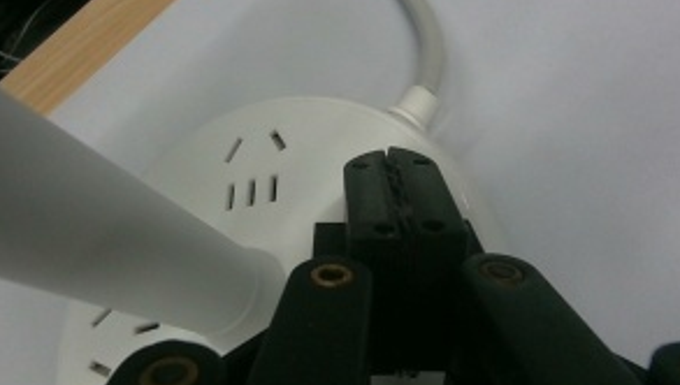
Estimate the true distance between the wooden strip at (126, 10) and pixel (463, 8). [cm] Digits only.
20.8
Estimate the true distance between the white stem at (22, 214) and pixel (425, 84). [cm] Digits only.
12.4
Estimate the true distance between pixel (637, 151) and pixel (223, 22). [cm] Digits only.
16.6
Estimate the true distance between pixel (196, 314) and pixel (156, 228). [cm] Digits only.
2.4
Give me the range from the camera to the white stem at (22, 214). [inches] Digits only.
2.5
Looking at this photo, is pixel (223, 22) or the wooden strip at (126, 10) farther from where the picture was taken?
wooden strip at (126, 10)
